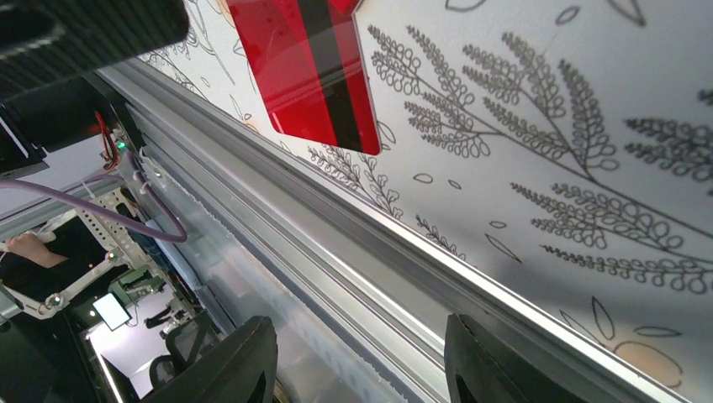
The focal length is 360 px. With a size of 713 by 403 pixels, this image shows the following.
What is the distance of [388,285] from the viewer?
0.12 meters

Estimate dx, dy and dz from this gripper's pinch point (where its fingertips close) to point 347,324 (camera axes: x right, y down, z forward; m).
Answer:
(-0.007, 0.018, 0.062)

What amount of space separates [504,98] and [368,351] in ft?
0.41

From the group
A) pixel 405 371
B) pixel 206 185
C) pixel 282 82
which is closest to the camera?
pixel 282 82

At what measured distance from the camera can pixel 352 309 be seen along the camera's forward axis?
0.478 ft

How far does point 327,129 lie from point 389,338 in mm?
81

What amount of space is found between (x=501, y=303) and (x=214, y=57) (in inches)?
5.03

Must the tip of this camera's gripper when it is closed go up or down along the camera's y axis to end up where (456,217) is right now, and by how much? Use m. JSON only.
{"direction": "up", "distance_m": 0.031}

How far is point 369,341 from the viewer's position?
149 mm

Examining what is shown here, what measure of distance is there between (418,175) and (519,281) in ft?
0.11

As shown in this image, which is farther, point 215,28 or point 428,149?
point 215,28

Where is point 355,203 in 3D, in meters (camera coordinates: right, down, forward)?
(-0.001, 0.000, 0.117)

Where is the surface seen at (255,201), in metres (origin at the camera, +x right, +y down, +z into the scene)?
(-0.046, -0.001, 0.162)

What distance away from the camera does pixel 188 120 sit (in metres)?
0.20

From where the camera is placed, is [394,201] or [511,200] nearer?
[511,200]

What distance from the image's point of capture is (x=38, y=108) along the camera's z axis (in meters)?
0.32

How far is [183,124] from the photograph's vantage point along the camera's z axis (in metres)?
0.20

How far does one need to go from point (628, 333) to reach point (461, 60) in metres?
0.06

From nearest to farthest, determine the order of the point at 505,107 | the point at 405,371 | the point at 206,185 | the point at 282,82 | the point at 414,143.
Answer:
the point at 505,107 < the point at 414,143 < the point at 282,82 < the point at 405,371 < the point at 206,185

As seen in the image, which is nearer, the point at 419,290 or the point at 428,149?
the point at 428,149

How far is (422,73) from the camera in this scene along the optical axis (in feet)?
0.23

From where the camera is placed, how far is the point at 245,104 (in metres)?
0.14

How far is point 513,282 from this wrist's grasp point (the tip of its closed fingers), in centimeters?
3.9

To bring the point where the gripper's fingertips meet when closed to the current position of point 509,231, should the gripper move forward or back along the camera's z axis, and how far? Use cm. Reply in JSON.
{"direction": "back", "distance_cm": 2.0}

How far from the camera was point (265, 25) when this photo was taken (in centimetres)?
9.8

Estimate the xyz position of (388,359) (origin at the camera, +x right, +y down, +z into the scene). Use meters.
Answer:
(0.012, 0.062, 0.145)

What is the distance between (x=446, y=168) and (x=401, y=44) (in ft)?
0.09
